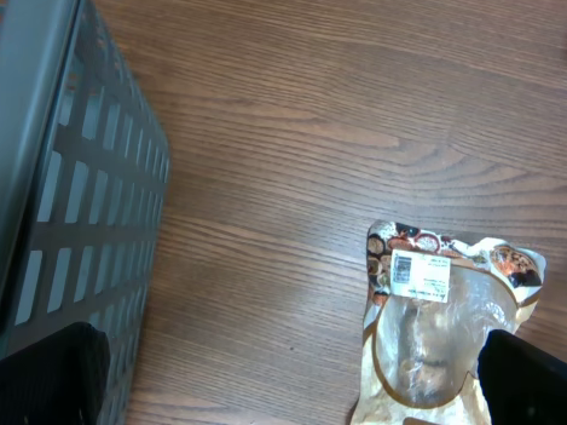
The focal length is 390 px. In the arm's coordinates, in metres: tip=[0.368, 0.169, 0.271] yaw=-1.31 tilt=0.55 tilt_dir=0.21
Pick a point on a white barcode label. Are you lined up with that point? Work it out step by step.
White barcode label: pixel (420, 271)
Where the gripper would land: (280, 273)
Error right in the image ≈ 0.120 m
Error up in the image ≈ 0.004 m
Image right, in the arm's axes = (cos(yaw), sin(yaw)) = (cos(-1.31), sin(-1.31)) = (0.258, -0.966)
Image up, in the arm's axes = (-sin(yaw), cos(yaw)) = (0.966, 0.258)
Move = error right · image right + error up · image up = 0.120 · (0.258, -0.966) + 0.004 · (0.966, 0.258) = (0.035, -0.115) m
New position = tip + move = (0.368, 0.169) + (0.035, -0.115) = (0.403, 0.054) m
Length of the move = √(0.035² + (-0.115)²) = 0.120 m
Lined up (within 0.02 m)? 0.120 ≥ 0.02, so no
